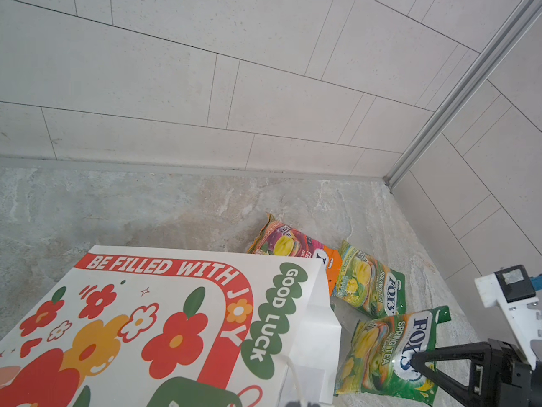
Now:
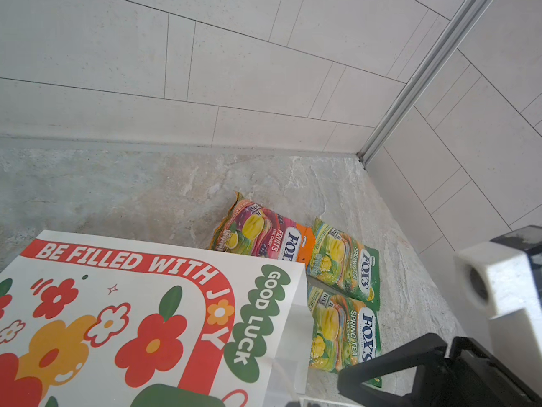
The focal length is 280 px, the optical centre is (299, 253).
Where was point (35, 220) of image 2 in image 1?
[90, 235]
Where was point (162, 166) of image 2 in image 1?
[200, 187]
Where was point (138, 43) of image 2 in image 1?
[188, 79]
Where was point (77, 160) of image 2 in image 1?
[127, 181]
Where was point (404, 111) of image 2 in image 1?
[431, 138]
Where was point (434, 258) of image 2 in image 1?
[462, 284]
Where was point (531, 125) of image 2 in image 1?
out of view
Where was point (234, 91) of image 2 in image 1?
[269, 119]
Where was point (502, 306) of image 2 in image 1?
moved
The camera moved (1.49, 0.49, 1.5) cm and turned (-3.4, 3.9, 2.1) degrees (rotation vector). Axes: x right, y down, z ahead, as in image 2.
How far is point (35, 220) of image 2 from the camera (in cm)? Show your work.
Match in image 1: (90, 235)
Lens distortion: small
Without the rotation = (90, 235) rotated by (3.4, -3.9, -2.1) degrees = (57, 225)
Disparity in x = 57 - 35 = 22 px
Pixels from centre = 57 - 299 = -242 px
Depth = (focal length · move right - pixels from centre · move ahead) / disparity = (280 · 1.49 - (-242) · 1.5) / 22 = (417.2 - (-363)) / 22 = 780.2 / 22 = 35.5 cm
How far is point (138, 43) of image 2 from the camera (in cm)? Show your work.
Match in image 1: (188, 79)
Lens distortion: small, but non-square pixels can throw off triangulation
Estimated depth ≈ 39.7 cm
